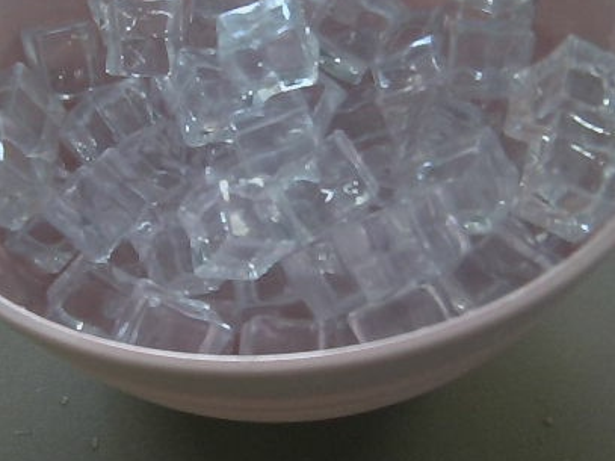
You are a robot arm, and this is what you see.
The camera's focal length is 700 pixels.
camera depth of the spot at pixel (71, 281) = 7.2 in
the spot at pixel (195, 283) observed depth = 7.2 in
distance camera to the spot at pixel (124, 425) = 8.5 in
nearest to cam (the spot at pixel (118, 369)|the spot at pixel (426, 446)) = The spot at pixel (118, 369)
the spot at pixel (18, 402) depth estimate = 8.7 in
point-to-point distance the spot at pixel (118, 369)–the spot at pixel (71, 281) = 2.4 in
